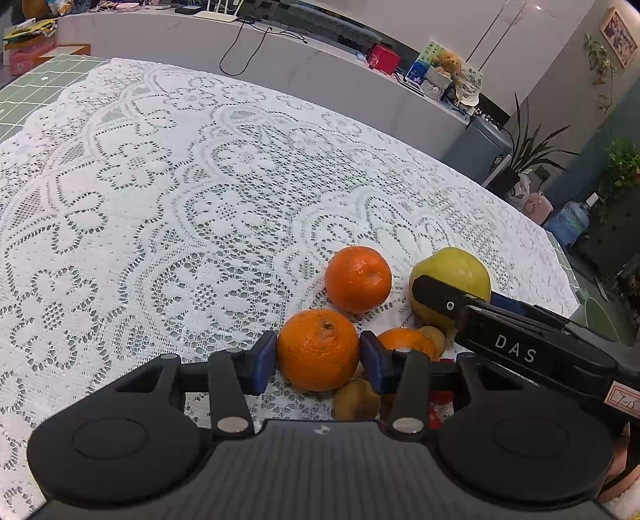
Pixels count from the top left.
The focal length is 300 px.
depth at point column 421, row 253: 28.0 cm.
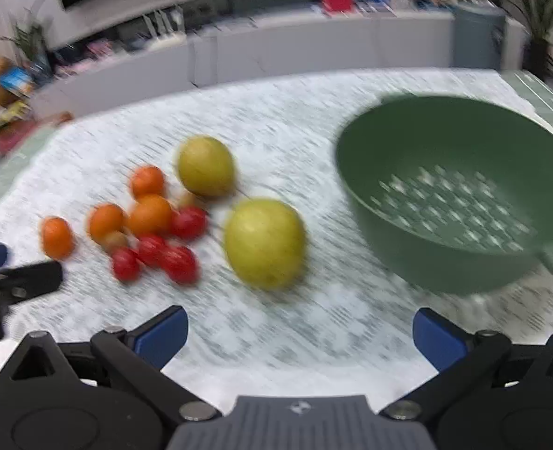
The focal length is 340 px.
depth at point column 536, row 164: 23.9 cm.
